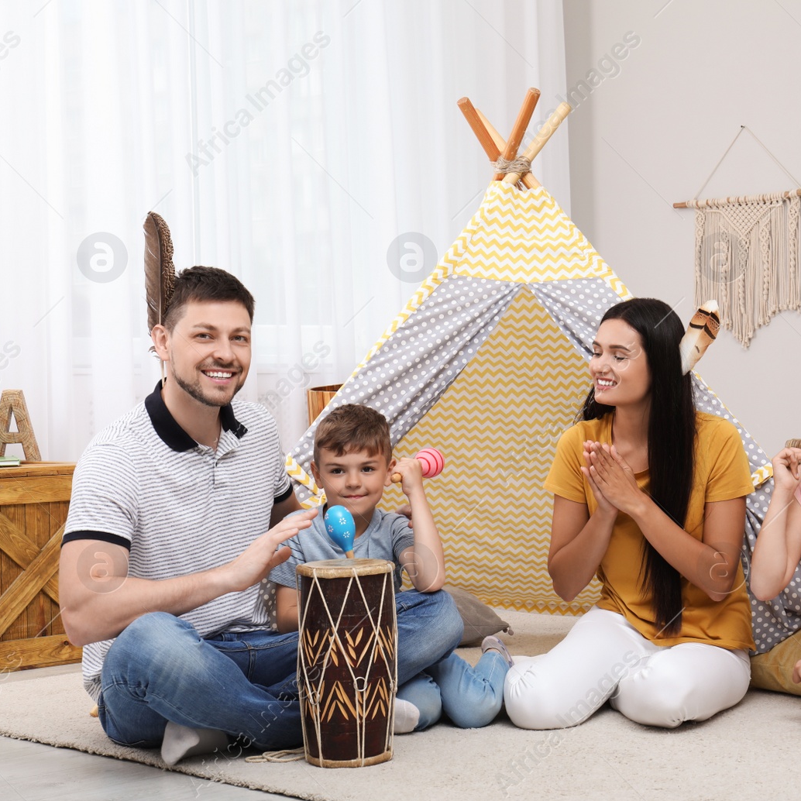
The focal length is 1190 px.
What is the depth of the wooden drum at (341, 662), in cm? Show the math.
Opposite edges: (346, 558), (349, 766)
Physical size: about 31.0 cm
Size in the image = sqrt((349 - 346)^2 + (766 - 558)^2) = 208 px
Depth = focal length * physical size / size in the image = 1190 * 31.0 / 208 = 177.4 cm
